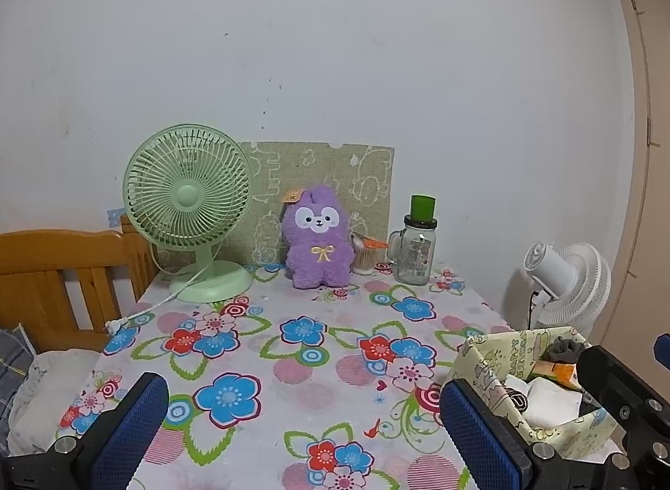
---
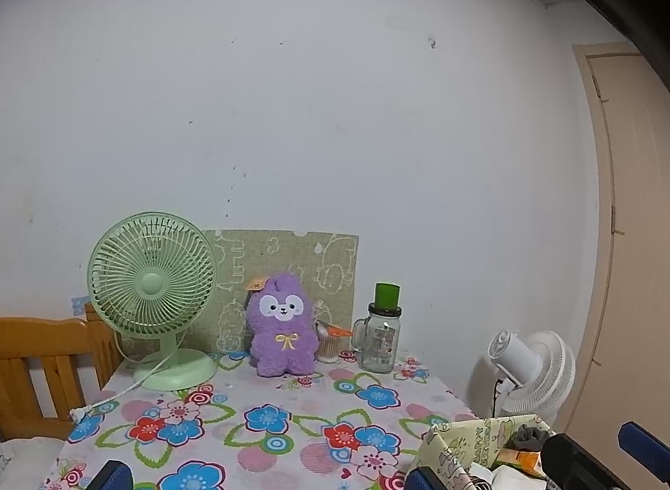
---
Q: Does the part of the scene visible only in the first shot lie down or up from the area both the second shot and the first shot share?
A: down
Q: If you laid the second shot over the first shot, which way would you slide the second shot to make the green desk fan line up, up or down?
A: up
